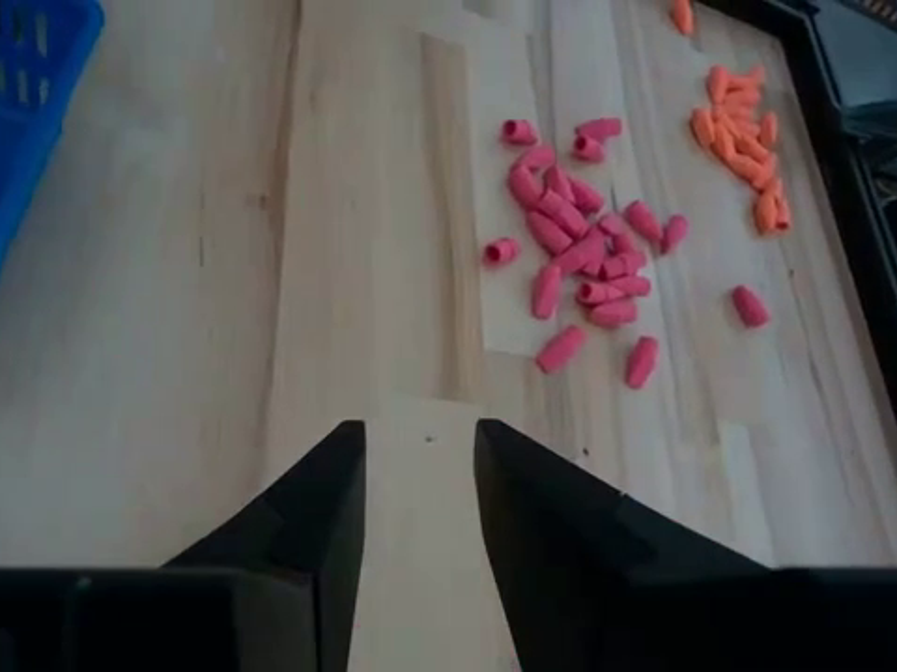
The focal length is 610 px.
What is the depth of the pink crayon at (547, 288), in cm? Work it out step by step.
Physical span ≈ 2.6 cm
Edge pixels: (547, 264), (547, 318)
Span in the image = 318 − 264 = 54 px
Distance from the camera = focal length × physical span ÷ span in the image = 610 × 2.6 ÷ 54 = 29.4 cm
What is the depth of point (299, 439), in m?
0.22
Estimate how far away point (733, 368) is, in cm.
32.8
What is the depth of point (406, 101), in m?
0.30
